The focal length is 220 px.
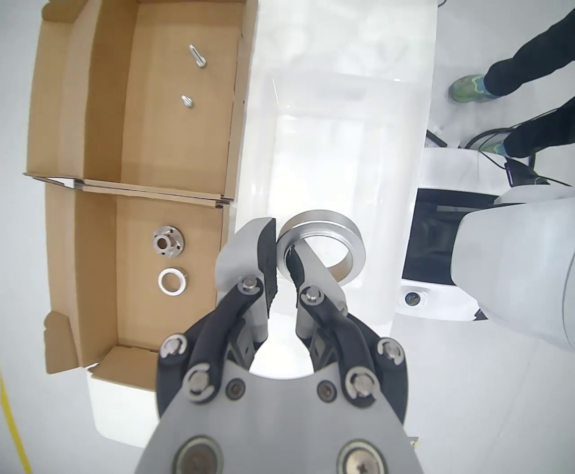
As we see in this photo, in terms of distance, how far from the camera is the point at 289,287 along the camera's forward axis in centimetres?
36.9

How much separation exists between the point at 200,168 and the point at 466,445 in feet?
6.880

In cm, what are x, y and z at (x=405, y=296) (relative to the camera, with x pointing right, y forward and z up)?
(43.4, 73.0, -19.5)

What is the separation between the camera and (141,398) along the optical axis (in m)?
0.419

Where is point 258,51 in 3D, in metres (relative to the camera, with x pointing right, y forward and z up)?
(-0.034, 0.322, 0.294)

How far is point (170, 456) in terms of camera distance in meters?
0.045

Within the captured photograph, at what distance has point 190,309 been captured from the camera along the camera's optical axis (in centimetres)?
38.5

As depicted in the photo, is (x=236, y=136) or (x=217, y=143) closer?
(x=236, y=136)

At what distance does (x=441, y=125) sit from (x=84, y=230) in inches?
52.26

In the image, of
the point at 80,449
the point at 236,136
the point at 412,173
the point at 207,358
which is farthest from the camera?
the point at 80,449

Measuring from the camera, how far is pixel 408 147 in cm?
33.1

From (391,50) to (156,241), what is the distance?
0.483 metres

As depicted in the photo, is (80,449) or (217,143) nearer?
(217,143)

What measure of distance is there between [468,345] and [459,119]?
3.781 ft

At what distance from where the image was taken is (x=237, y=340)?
80 millimetres

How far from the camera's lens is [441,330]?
1075mm

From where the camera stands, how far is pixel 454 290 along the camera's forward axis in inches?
27.53

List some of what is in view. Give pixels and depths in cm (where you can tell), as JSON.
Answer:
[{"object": "flanged hub", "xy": [167, 240], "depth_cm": 34.8}, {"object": "clear tray", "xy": [341, 133]}, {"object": "small ring", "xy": [172, 280]}, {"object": "big metal ring", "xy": [324, 221]}]
